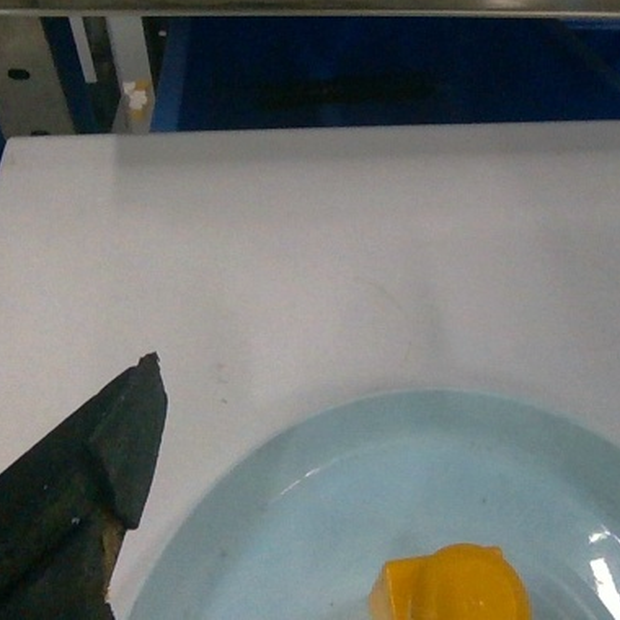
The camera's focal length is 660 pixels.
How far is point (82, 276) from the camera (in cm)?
25.7
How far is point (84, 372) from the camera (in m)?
0.229
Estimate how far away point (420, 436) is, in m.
0.215
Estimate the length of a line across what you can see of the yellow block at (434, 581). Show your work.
Real size ≈ 3.4 cm
Edge pixels: (377, 581), (521, 581)
Size in the image = 521 - 377 = 144 px
